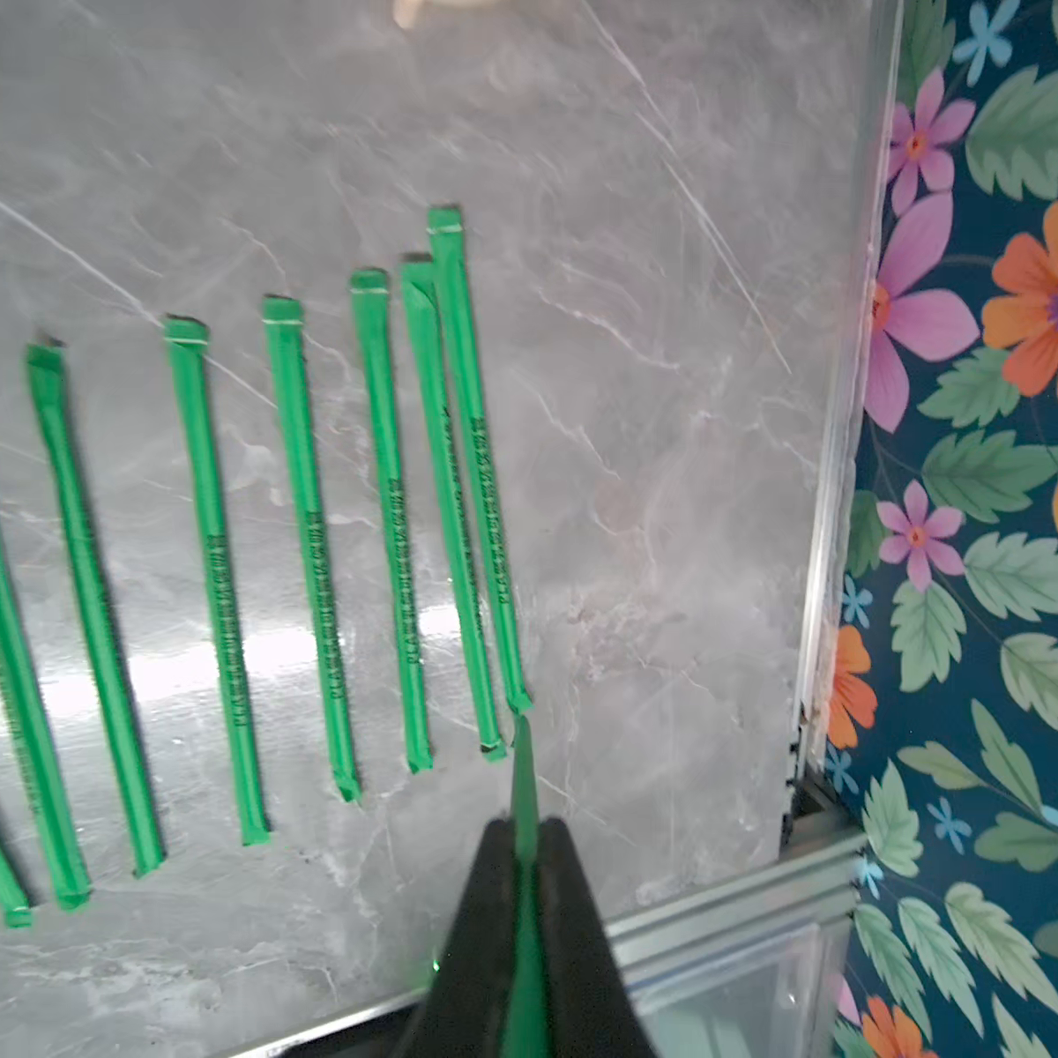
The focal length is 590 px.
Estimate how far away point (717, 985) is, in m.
0.427
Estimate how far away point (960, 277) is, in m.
0.320
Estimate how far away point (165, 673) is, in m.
0.265
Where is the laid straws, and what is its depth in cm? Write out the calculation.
Pixel: (223, 585)
Opposite edges: (184, 316), (259, 842)
Span in the image = √((259 − 184)² + (842 − 316)²) = 531 px
True span ≈ 23.4 cm
Depth = focal length × true span / span in the image = 590 × 23.4 / 531 = 26.0 cm
